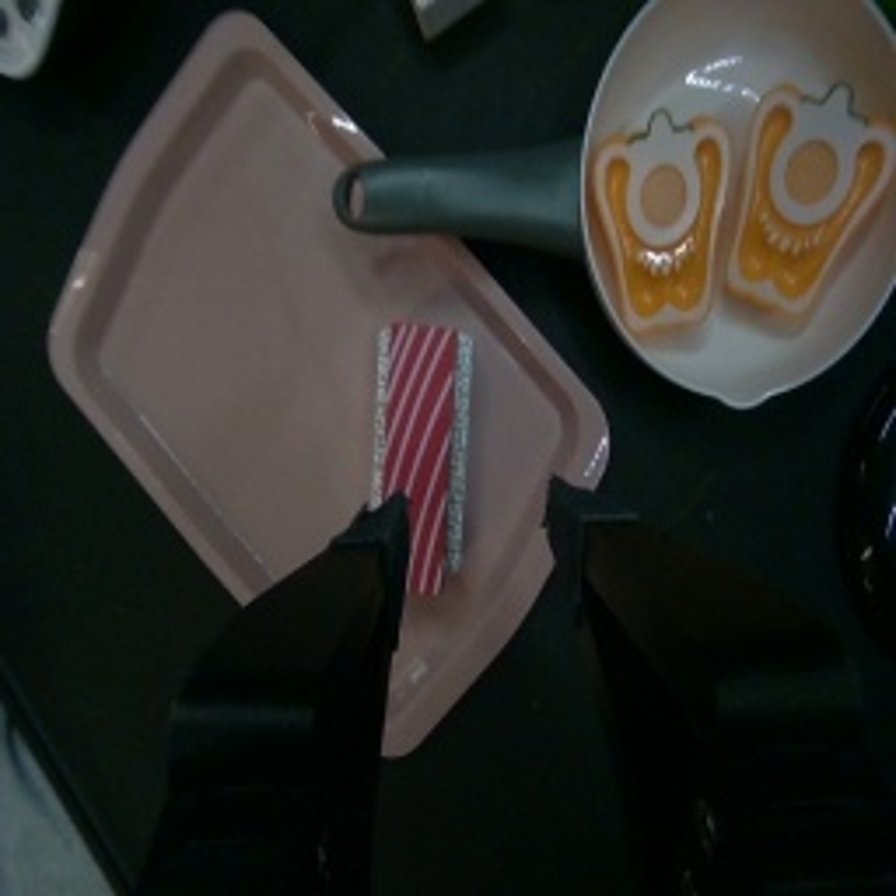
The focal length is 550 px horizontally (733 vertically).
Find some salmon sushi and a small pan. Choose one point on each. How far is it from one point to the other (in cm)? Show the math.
Salmon sushi: pixel (428, 411), depth: about 21.4 cm
Small pan: pixel (736, 194), depth: about 19.5 cm
Offset across the image: about 12.5 cm
Depth offset = 21.4 - 19.5 = 1.9 cm
Straight-line distance = sqrt(offset across the image^2 + depth offset^2) = sqrt(12.5^2 + 1.9^2) = 12.6 cm
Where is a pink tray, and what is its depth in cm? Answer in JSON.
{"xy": [211, 334], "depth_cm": 24.8}
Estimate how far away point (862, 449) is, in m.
0.212
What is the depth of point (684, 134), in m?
0.192
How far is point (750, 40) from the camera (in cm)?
19.2
